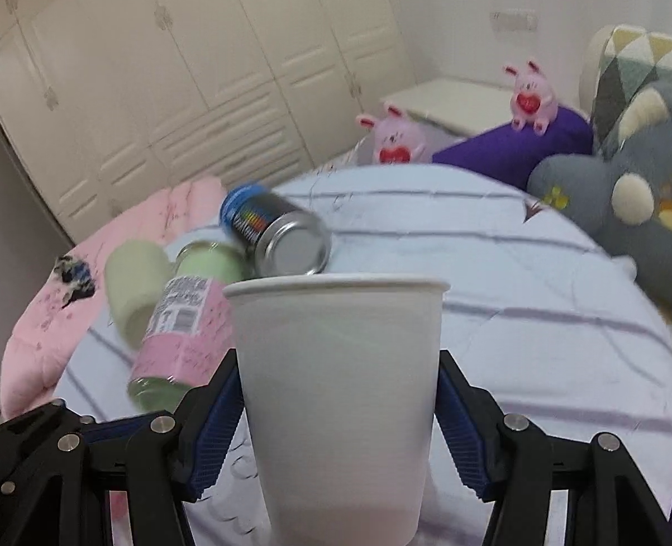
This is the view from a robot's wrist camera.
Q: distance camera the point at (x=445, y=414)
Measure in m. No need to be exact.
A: Estimated at 0.09 meters.
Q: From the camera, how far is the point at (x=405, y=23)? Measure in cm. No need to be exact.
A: 152 centimeters from the camera.
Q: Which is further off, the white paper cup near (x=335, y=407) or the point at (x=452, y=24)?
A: The farther one is the point at (x=452, y=24).
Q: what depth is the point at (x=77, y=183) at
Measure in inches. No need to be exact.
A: Somewhere near 62 inches.
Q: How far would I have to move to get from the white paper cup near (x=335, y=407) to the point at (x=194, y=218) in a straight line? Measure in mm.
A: My estimate is 1181 millimeters.
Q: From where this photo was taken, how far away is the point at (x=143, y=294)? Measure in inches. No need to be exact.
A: It's 10 inches away.
